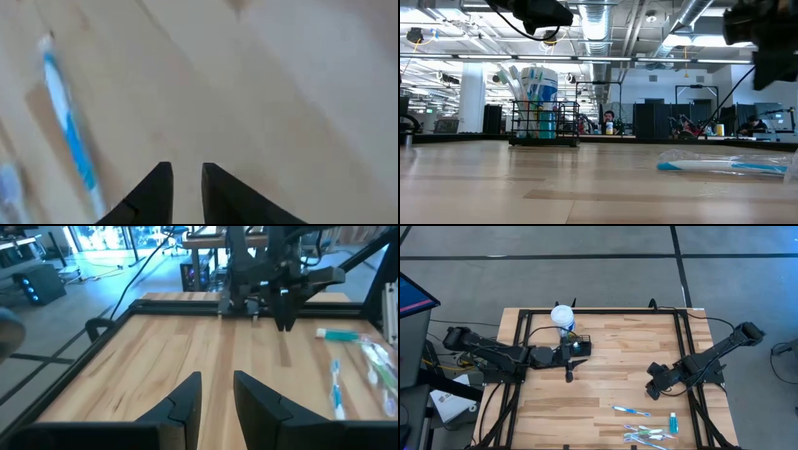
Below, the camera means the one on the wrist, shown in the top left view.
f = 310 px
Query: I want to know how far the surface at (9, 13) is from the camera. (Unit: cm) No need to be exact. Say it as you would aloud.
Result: twenty-seven centimetres
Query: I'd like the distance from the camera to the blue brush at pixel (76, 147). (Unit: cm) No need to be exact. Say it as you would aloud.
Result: twenty-three centimetres
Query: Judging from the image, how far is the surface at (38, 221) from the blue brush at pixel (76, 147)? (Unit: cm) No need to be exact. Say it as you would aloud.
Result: eight centimetres
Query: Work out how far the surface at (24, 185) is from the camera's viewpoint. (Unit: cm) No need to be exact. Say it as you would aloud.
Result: twenty-five centimetres
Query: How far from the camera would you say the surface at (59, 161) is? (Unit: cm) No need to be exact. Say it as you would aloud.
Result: twenty-four centimetres
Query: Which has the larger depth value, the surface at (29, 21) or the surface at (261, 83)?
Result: the surface at (29, 21)
